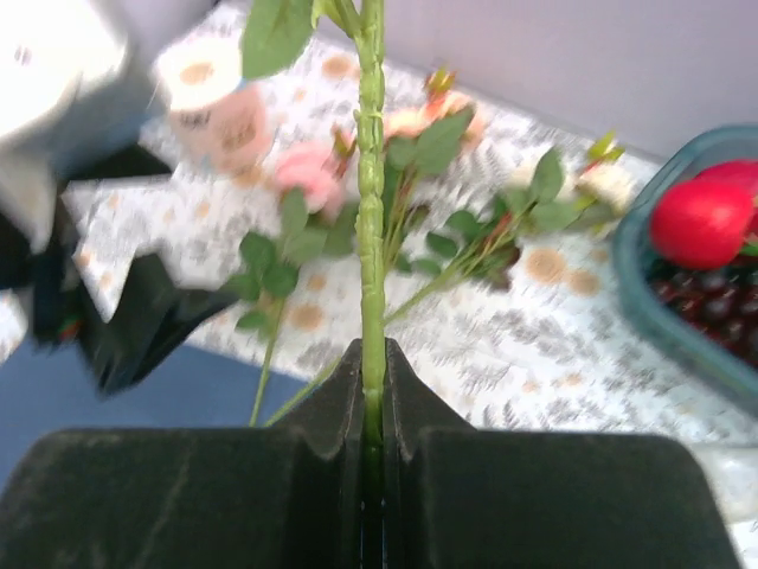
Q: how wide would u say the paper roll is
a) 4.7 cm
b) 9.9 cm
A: b)
